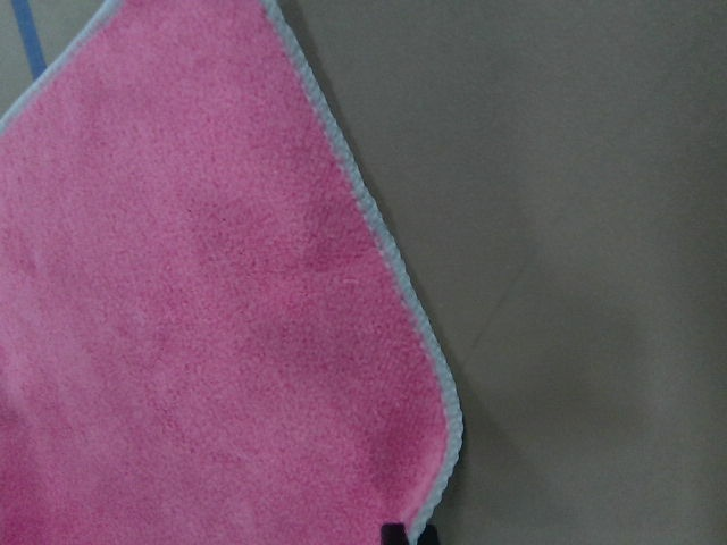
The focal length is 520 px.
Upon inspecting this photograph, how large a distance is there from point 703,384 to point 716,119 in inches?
2.81

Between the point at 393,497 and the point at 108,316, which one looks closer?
the point at 393,497

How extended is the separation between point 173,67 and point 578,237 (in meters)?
0.161

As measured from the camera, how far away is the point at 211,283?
207 millimetres

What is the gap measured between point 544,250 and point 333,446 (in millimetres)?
102

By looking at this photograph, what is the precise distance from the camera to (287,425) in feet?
0.653

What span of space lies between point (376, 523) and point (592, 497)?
73 millimetres

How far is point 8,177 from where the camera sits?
25.3cm

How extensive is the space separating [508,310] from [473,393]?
3.1 centimetres

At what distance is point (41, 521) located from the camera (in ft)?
0.897

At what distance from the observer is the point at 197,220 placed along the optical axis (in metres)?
0.206

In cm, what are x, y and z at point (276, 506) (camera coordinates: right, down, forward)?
(-3.4, 9.2, 20.4)

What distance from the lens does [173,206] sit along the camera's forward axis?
211 millimetres

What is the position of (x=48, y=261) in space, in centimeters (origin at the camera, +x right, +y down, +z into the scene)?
(-15.1, -0.4, 25.0)

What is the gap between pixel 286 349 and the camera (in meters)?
0.195

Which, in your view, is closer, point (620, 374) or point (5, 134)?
point (620, 374)

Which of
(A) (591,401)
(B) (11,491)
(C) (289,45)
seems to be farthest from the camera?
(B) (11,491)

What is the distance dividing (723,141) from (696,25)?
0.030 meters

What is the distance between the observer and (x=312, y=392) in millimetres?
193

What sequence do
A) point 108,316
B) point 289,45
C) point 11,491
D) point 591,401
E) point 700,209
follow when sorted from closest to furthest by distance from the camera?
point 700,209
point 591,401
point 289,45
point 108,316
point 11,491

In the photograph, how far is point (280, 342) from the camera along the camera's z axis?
0.644 ft

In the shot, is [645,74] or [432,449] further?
[432,449]

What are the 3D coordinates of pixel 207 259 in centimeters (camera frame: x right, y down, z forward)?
(-6.2, -0.4, 20.7)
